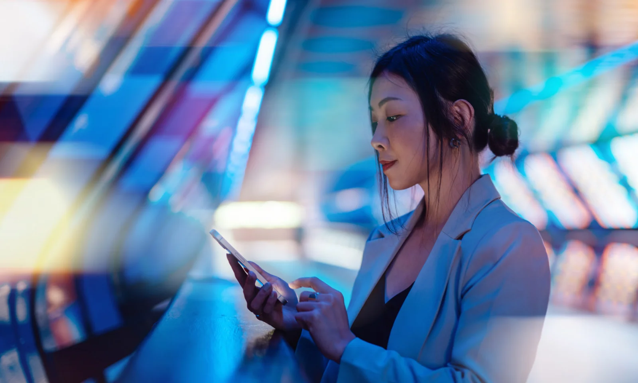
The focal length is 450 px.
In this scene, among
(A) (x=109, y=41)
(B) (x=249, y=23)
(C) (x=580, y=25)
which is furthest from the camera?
(C) (x=580, y=25)

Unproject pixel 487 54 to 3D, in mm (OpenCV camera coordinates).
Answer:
(2967, -2414, 7918)

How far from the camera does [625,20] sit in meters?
6.94

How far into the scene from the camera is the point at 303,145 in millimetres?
17016

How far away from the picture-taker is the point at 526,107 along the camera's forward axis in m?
12.2

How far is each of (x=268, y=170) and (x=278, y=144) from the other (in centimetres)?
423

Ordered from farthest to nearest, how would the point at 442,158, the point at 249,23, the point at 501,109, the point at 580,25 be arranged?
the point at 501,109
the point at 580,25
the point at 249,23
the point at 442,158

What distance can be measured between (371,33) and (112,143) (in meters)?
4.32

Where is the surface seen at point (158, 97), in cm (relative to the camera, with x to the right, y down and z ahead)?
(-134, -79, 378)

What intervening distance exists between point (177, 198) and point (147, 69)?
5226mm

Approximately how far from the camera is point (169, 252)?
5465 mm

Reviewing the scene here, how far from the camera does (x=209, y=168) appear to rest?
37.3 ft

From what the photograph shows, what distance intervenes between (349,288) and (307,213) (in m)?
18.8

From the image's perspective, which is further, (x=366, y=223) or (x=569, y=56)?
(x=366, y=223)

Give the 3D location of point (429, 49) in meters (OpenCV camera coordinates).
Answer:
(0.26, -0.34, 1.08)

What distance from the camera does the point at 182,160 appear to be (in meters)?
6.96

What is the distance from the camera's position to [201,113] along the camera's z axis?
588cm

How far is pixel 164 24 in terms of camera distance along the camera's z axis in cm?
324

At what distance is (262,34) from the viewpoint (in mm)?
4805

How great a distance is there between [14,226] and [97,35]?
1162 mm

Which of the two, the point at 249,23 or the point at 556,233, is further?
the point at 556,233

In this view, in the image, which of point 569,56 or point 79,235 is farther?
point 569,56

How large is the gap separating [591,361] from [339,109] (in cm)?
1029
